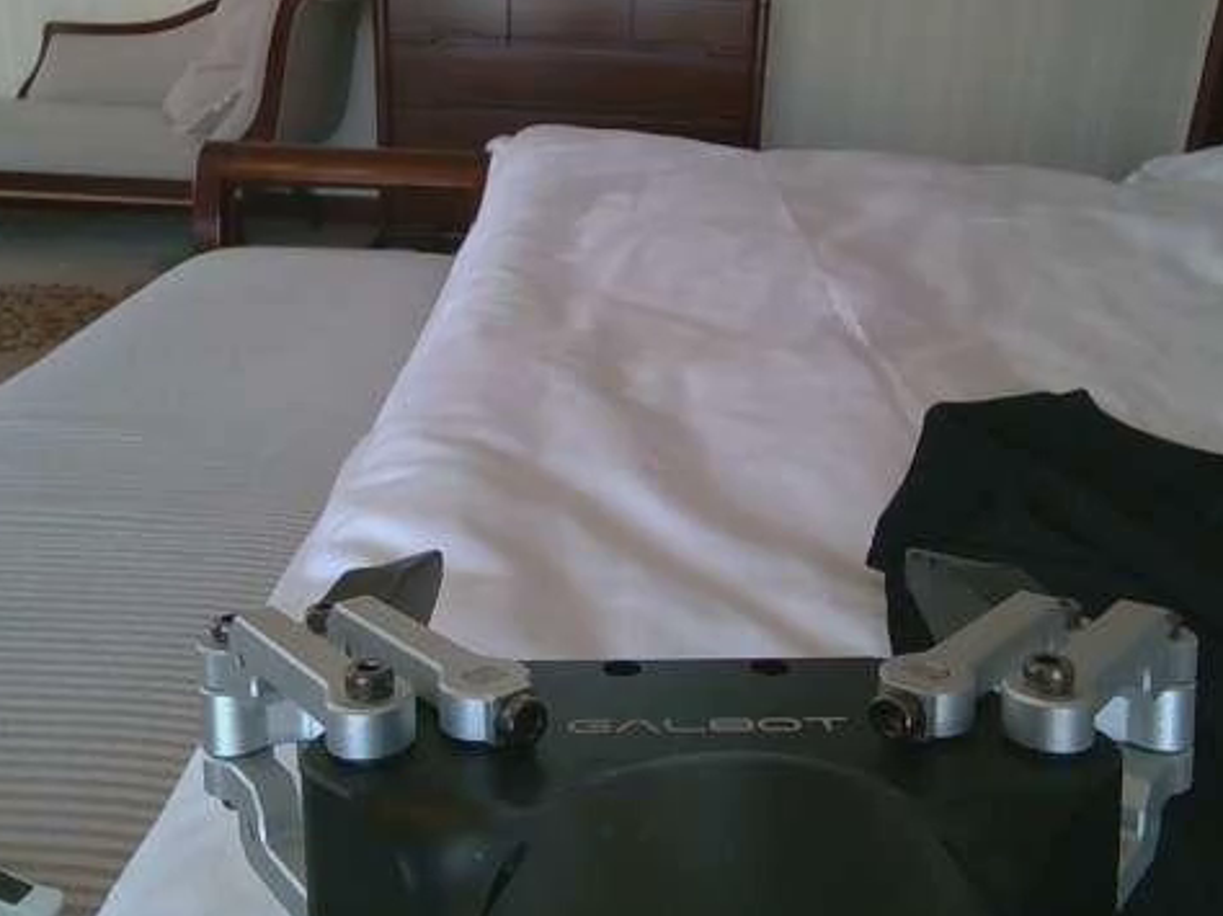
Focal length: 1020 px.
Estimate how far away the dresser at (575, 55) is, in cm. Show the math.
Physical span ~ 110.3 cm
Opposite edges: (377, 55), (765, 55)
Span in the image = 765 - 377 = 388 px
Distance = focal length * physical span / span in the image = 1020 * 110.3 / 388 = 290.0 cm
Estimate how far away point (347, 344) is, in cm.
114.8
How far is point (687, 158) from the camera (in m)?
1.334
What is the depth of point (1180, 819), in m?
0.294
